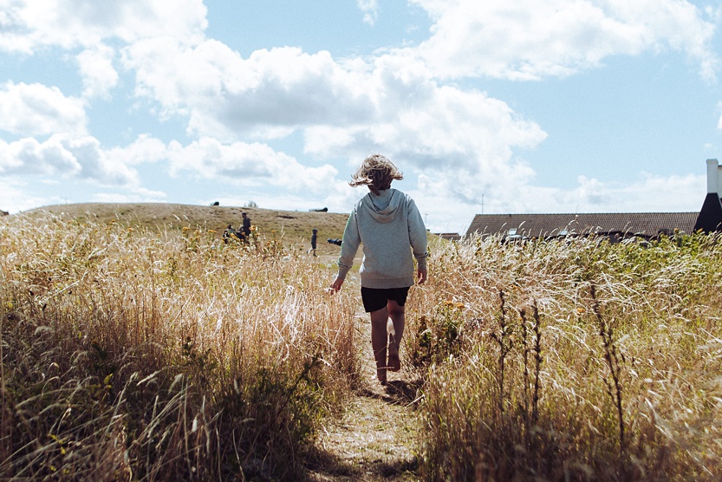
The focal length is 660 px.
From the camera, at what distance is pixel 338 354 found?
655 cm

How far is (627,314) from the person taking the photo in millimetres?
5716

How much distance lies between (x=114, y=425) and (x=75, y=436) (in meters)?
0.31

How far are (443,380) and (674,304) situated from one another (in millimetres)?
2637

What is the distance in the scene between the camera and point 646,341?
15.1ft

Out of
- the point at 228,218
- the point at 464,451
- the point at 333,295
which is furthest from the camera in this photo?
the point at 228,218

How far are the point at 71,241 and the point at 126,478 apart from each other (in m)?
6.52

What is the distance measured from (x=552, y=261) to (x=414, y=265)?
2.91 m

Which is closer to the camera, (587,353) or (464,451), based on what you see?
(464,451)

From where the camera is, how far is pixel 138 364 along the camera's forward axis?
448 centimetres

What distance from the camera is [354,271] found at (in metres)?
19.1

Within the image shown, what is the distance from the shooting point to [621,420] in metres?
2.67

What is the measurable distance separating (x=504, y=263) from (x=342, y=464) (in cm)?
513

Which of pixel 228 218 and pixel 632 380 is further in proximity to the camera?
pixel 228 218

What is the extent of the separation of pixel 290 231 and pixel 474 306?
3501 cm

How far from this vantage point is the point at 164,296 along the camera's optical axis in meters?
6.10

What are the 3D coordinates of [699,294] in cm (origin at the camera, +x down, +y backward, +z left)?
(52, -653, -337)

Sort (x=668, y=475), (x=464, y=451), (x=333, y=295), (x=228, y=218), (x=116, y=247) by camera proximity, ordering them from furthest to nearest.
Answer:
(x=228, y=218)
(x=116, y=247)
(x=333, y=295)
(x=464, y=451)
(x=668, y=475)

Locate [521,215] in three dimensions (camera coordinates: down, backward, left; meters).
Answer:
(-1.26, -31.67, -7.75)

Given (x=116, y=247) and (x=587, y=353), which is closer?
(x=587, y=353)

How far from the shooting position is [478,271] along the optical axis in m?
8.94

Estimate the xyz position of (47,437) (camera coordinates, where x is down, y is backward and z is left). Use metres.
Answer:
(0.97, -3.49, 1.57)

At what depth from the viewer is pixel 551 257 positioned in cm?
877
